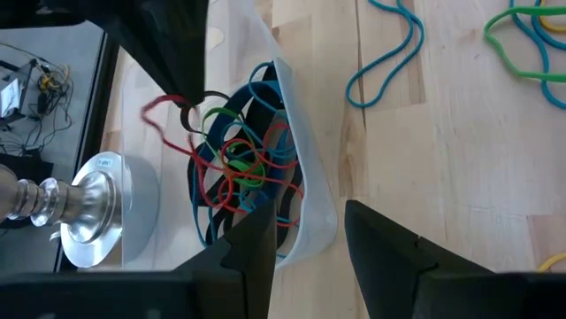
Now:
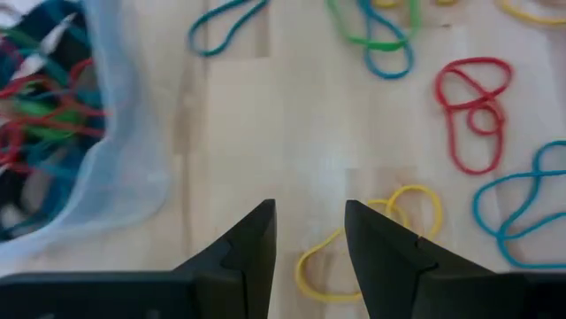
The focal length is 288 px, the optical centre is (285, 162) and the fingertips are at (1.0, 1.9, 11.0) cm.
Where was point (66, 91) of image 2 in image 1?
[259, 150]
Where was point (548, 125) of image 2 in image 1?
out of view
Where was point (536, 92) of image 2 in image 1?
out of view
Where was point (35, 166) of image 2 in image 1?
[240, 207]
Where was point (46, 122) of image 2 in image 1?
[247, 175]
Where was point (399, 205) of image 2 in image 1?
out of view
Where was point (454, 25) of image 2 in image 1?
out of view
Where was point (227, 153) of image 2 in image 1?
[389, 196]
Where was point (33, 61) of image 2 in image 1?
[233, 127]
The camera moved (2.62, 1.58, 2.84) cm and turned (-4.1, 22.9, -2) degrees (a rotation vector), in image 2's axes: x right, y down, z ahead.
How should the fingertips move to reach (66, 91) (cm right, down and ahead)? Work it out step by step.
Match in image 1: (259, 150)
Lens distortion: small
With the camera's turn undone = (259, 150) rotated by (4.1, -22.9, 2) degrees = (132, 123)
Disparity in x = 132 − 66 = 66 px
Pixels from centre = 132 − 285 = -153 px
Depth = (focal length × move right − pixels from centre × move ahead) / disparity = (288 × 2.62 − (-153) × 2.84) / 66 = (754.56 − (-434.52)) / 66 = 1189.08 / 66 = 18.0 cm
Right of the camera ≈ -13.9 cm
Down from the camera ≈ -4.5 cm
From the fingertips = (right, down, depth) − fingertips = (-13.9, -4.5, 18.0) − (1.0, 1.9, 11.0) = (-14.9, -6.4, 7.0) cm
Between the fingers? no
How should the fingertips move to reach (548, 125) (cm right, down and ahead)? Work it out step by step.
Match in image 1: out of view, so can't triangulate
Depth ≈ 17.0 cm
Right of the camera ≈ 15.8 cm
Down from the camera ≈ -2.2 cm
From the fingertips = (right, down, depth) − fingertips = (15.8, -2.2, 17.0) − (1.0, 1.9, 11.0) = (14.8, -4.1, 6.0) cm
Between the fingers? no
